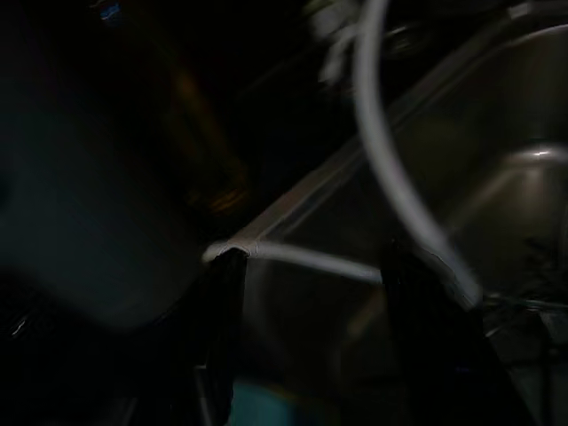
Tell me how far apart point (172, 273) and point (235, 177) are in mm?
115

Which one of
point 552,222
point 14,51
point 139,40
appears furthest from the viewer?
point 552,222

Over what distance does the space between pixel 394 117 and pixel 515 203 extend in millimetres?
253

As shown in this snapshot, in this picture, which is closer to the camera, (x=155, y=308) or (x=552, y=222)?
(x=155, y=308)

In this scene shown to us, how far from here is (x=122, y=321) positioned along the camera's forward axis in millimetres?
276

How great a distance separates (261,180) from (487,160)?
1.198 ft

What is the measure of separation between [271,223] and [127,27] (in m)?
0.199

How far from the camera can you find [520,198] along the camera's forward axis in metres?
0.515

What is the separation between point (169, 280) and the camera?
11.15 inches

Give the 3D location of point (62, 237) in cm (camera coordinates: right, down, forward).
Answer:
(-13.5, 1.7, 21.9)

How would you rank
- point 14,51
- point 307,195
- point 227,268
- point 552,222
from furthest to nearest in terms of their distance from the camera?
point 552,222
point 307,195
point 14,51
point 227,268

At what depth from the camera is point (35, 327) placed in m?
0.327

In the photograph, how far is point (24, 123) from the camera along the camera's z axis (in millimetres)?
186

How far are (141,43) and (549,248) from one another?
522 mm

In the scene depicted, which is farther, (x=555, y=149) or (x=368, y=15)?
(x=555, y=149)

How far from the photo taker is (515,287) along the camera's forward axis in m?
0.447

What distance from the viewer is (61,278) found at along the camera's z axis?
0.235 metres

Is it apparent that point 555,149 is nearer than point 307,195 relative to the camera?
No

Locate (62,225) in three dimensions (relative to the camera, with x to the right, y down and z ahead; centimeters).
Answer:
(-13.3, 1.0, 21.5)

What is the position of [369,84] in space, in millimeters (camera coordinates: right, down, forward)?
(58, -85, 247)

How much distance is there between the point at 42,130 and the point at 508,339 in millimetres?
481

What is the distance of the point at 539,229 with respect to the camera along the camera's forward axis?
48.5 cm

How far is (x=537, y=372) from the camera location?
37.9 cm
